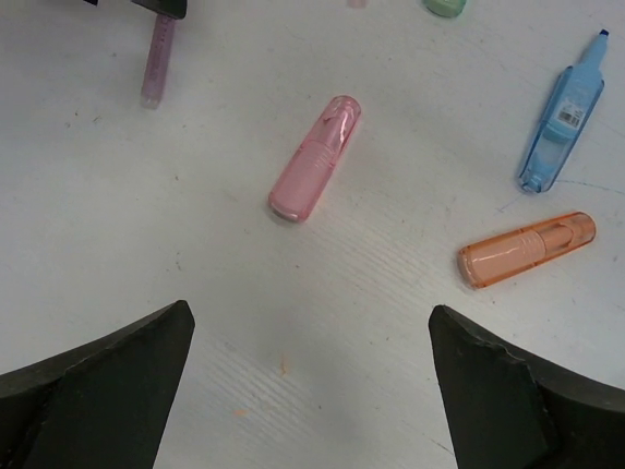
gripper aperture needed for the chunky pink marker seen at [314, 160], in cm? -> About 2.5 cm.
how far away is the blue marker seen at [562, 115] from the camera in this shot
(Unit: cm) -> About 25.9 cm.
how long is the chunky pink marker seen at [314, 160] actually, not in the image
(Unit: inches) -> About 3.5 in.
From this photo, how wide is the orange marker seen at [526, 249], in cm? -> About 2.4 cm.
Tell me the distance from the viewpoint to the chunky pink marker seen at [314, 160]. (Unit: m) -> About 0.260 m.
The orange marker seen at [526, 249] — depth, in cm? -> About 25.3 cm.
